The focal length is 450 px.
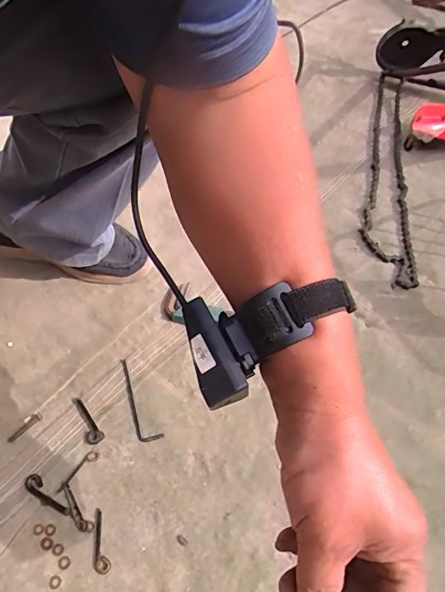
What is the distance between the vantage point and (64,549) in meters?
0.447

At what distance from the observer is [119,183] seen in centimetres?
49.2

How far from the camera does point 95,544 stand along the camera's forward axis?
17.78 inches

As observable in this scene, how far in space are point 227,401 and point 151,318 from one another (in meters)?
0.340

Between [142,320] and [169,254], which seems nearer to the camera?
[142,320]

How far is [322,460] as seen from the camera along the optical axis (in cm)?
24.2

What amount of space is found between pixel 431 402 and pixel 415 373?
0.127ft

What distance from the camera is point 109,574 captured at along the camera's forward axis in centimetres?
43.6

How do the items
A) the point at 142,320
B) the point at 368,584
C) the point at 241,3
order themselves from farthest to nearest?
the point at 142,320 → the point at 368,584 → the point at 241,3

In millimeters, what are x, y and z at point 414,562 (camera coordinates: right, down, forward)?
(101, 142, 241)

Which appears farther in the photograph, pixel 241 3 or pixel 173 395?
pixel 173 395

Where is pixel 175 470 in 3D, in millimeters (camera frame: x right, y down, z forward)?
(-54, 199, 499)

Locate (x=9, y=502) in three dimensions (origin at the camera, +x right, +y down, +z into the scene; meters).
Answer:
(-0.235, 0.229, 0.470)

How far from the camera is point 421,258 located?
667 millimetres

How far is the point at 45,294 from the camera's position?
0.623m

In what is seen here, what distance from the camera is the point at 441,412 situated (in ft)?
1.770

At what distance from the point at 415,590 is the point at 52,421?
16.55 inches

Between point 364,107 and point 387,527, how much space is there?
89.1 cm

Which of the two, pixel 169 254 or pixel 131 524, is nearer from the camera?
pixel 131 524

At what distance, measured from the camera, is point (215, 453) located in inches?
20.05

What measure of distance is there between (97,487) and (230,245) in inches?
13.83

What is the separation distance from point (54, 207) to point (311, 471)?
1.319ft

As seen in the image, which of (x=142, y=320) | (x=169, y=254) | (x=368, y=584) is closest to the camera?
(x=368, y=584)
